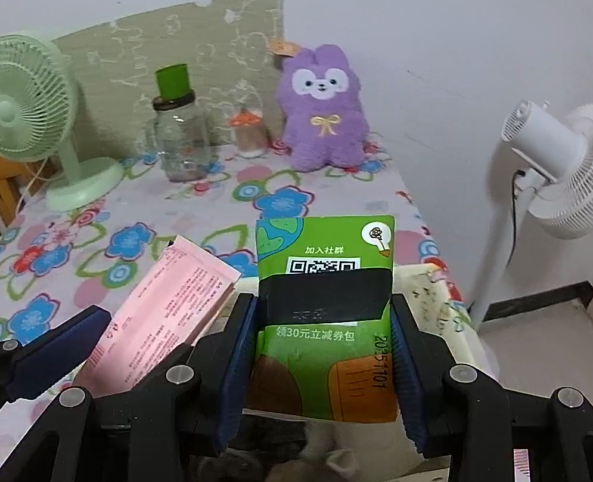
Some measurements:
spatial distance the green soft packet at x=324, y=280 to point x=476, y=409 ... 6.2 cm
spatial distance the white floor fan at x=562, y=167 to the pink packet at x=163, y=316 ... 68.4 cm
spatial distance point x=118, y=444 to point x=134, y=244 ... 43.3 cm
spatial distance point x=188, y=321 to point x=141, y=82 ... 63.2 cm
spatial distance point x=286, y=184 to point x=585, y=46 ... 74.6 cm
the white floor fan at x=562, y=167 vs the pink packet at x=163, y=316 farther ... The white floor fan
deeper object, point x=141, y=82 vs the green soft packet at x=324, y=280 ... Point x=141, y=82
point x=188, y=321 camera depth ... 13.3 cm
